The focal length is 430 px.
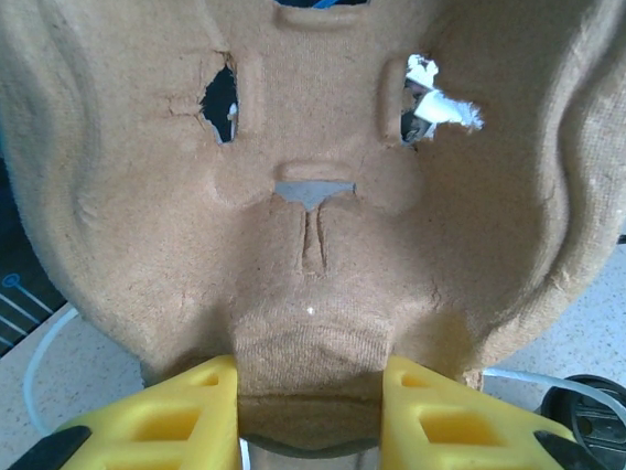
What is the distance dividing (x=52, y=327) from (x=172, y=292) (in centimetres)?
53.5

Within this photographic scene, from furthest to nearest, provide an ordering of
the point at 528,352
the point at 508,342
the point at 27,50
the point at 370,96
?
the point at 528,352 > the point at 370,96 > the point at 508,342 > the point at 27,50

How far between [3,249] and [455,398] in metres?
0.510

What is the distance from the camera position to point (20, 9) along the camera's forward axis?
0.060 m

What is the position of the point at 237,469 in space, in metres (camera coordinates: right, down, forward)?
(-0.013, 0.040, 0.074)

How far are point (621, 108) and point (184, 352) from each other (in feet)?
0.295

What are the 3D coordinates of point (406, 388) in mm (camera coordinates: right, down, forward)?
(17, 27, 77)

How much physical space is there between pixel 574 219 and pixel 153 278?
0.080 metres

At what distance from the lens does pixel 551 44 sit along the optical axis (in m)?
0.067

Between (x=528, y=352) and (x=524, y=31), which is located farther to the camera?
(x=528, y=352)

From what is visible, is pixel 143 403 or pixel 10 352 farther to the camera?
pixel 10 352

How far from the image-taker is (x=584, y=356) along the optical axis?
48.8 cm

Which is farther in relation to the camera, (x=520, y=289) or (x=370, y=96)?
(x=370, y=96)

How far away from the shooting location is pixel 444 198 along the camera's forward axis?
9.7 centimetres

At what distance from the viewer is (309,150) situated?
107mm

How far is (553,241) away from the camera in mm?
75

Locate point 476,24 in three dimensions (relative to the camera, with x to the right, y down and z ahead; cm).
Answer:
(3.2, -4.1, 8.3)

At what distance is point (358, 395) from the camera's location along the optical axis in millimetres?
85

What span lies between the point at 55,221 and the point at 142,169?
19mm

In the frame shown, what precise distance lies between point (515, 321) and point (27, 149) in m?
0.091

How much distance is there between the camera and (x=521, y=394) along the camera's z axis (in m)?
0.469

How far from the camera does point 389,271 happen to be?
0.092 meters

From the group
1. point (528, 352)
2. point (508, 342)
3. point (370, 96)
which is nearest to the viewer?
point (508, 342)
